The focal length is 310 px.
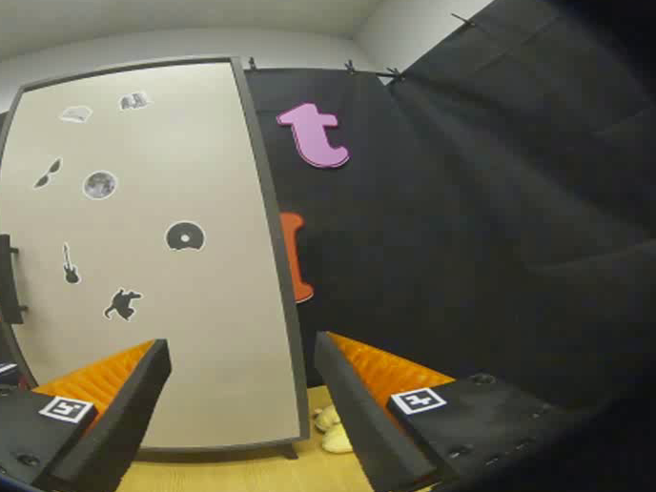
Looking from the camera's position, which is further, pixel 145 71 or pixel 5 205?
pixel 145 71

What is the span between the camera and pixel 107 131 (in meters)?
0.295

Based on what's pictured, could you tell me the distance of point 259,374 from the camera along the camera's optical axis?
33.2cm

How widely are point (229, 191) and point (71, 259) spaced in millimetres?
209

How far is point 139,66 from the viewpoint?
1.061ft

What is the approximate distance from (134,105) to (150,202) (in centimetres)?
16.6

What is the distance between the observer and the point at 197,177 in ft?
1.087

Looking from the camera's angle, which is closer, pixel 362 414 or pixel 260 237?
pixel 362 414

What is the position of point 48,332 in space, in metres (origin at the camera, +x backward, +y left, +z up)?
(-0.240, 0.311, -0.124)

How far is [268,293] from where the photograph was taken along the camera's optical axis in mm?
344

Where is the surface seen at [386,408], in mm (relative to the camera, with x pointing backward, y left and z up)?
(-87, -23, -59)

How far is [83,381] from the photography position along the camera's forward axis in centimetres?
7.6

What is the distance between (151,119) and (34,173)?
17.7 centimetres

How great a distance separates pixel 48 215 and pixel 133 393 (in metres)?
0.327

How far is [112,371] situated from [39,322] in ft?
0.950

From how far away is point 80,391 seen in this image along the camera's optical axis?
0.229 ft

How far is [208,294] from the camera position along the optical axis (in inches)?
12.60

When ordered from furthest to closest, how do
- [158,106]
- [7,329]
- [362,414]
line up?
[158,106], [7,329], [362,414]

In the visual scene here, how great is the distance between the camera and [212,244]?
32.8 cm

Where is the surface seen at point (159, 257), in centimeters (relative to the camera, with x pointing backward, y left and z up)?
(-30.5, 18.1, -1.6)

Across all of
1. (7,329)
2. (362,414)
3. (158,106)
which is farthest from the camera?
(158,106)

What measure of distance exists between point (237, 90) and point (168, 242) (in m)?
0.259
